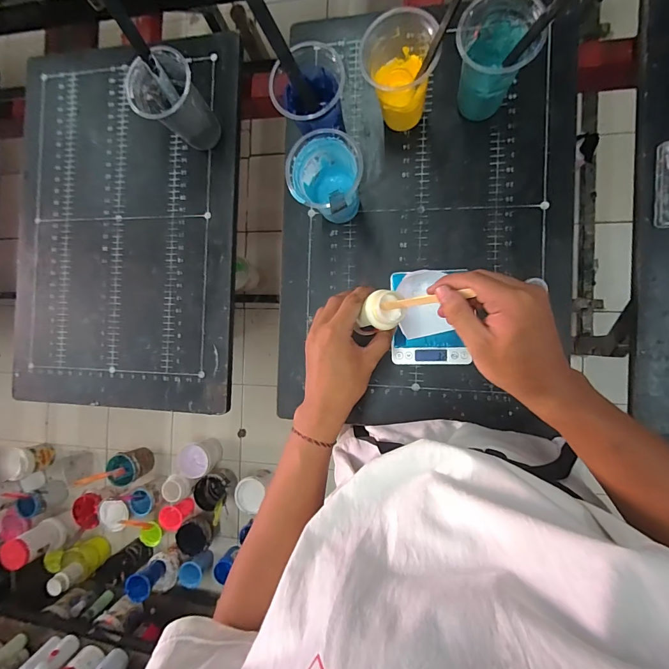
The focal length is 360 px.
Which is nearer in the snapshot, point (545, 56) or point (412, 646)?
point (412, 646)

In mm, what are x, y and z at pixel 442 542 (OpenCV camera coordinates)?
(80, 154, 269)

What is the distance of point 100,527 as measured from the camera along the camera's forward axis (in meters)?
1.432

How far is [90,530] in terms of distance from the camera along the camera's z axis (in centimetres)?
141.5

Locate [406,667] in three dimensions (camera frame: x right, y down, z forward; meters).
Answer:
(0.036, 0.166, 0.181)

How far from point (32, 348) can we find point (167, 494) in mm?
883

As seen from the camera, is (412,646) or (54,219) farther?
(54,219)

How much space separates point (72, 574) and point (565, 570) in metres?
1.740

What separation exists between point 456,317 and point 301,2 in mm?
1501

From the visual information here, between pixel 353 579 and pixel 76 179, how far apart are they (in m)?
0.708

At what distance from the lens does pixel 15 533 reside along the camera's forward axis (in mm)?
1422

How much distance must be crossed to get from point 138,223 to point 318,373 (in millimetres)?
420

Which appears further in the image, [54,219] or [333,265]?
[54,219]

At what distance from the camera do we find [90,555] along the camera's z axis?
140.9cm

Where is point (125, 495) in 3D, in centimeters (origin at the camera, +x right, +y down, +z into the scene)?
(-76.9, 59.1, 133.7)

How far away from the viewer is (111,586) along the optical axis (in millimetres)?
1357

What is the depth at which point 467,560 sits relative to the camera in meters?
0.252

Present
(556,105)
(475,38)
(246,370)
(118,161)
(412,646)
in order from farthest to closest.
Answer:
(246,370), (118,161), (556,105), (475,38), (412,646)

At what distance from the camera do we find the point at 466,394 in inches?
19.58

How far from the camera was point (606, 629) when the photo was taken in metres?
0.185

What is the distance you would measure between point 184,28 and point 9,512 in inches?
76.36

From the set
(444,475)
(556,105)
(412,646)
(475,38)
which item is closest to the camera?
(412,646)

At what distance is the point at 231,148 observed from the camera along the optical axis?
55.9cm
